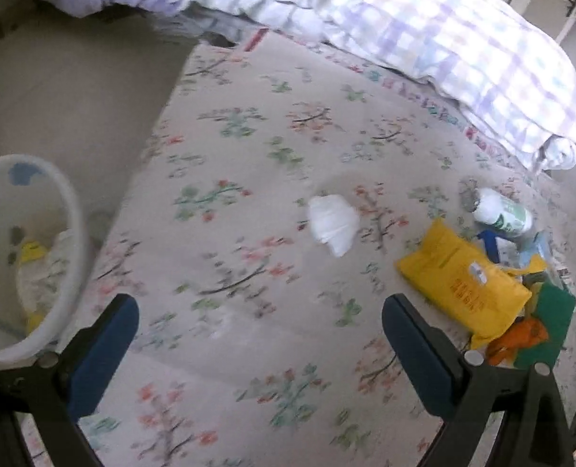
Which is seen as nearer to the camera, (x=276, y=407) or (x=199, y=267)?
(x=276, y=407)

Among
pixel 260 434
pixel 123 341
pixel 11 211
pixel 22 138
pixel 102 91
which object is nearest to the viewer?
pixel 123 341

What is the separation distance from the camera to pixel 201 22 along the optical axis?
16.45 inches

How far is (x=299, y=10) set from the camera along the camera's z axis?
0.312 m

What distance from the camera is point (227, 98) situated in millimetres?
249

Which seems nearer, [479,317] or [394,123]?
[479,317]

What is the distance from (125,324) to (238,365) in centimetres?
9.4

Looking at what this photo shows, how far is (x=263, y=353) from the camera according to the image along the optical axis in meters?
0.170

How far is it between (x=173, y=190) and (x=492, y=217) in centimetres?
30.1

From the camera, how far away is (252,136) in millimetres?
237

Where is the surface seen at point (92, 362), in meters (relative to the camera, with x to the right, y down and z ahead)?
(-0.055, 0.039, 0.065)

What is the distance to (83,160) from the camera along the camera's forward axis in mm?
516

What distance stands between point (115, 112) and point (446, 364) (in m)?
0.779

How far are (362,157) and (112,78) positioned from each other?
0.760 metres

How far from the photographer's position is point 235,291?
0.182 m

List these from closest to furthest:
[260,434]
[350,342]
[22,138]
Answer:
[260,434]
[350,342]
[22,138]

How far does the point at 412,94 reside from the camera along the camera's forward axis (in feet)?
1.062

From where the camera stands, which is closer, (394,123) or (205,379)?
(205,379)

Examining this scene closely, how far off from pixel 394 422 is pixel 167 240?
20.8 centimetres

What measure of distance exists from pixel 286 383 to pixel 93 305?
131mm

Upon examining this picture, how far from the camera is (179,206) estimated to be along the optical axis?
195 millimetres

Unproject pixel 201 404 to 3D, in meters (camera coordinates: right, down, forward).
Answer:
(-0.049, 0.103, 0.147)

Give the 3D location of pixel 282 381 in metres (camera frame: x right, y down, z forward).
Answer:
(-0.002, 0.093, 0.166)
